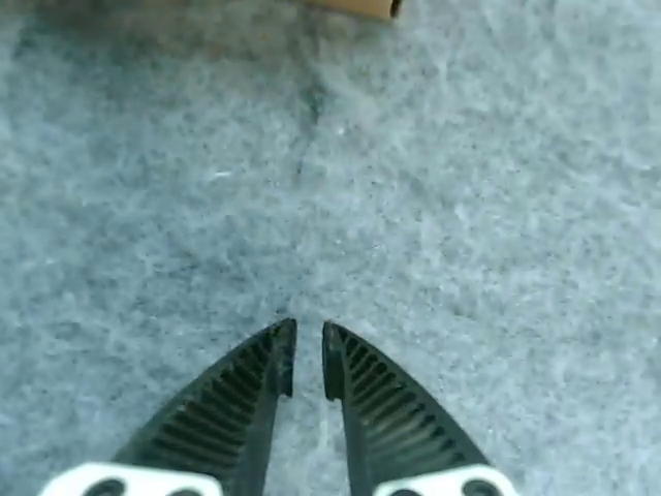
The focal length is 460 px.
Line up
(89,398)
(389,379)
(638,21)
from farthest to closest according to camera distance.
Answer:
1. (638,21)
2. (89,398)
3. (389,379)

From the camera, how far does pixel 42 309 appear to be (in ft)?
0.424

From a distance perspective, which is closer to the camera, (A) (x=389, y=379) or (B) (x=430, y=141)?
(A) (x=389, y=379)

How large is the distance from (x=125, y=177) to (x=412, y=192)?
85 mm

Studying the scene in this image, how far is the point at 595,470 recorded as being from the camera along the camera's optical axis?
13.6 cm

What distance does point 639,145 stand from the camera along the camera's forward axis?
14.9 centimetres

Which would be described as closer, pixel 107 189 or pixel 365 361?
pixel 365 361

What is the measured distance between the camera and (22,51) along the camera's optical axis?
138 millimetres

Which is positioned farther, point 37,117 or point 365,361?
point 37,117

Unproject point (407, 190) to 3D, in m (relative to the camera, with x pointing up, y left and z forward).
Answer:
(0.018, -0.020, 0.141)

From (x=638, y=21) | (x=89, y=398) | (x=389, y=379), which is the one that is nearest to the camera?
(x=389, y=379)

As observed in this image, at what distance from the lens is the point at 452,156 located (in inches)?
5.65

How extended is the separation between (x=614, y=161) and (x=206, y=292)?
0.132 metres

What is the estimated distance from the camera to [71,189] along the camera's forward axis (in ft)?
0.439

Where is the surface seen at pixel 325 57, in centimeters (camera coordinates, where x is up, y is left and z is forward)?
(5.9, 0.5, 14.5)

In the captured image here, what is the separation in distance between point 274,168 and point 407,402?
3.06 inches

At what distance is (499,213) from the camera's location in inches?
5.62

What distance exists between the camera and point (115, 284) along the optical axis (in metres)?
0.132

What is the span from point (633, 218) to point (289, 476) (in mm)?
129

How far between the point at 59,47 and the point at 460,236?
0.435 feet

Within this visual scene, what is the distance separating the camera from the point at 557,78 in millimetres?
149

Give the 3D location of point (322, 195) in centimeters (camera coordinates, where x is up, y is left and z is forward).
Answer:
(1.6, 0.6, 13.9)

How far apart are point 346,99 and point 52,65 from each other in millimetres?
88
